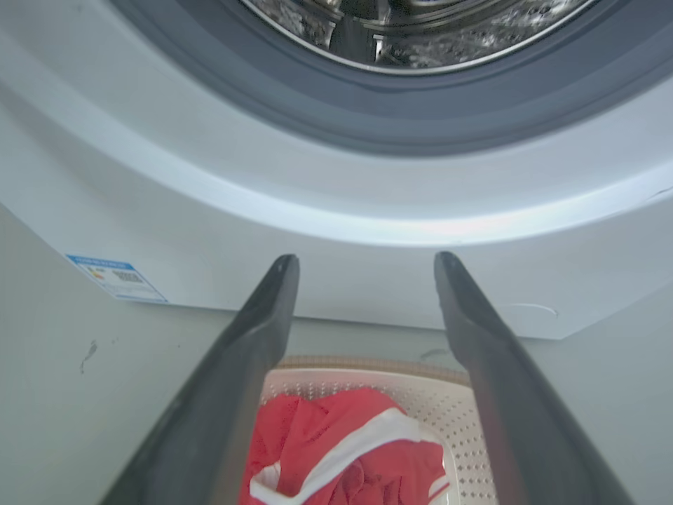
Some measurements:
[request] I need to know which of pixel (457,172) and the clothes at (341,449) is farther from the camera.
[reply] The clothes at (341,449), it's more distant.
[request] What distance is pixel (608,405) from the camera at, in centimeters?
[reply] The camera is 45.6 centimeters from pixel (608,405).
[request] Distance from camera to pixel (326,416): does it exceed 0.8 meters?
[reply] no
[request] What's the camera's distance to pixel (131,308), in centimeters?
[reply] Somewhere near 51.4 centimeters.
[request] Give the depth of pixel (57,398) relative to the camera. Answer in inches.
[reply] Roughly 17.9 inches from the viewpoint.
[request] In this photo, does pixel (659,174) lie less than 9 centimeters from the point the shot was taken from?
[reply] no
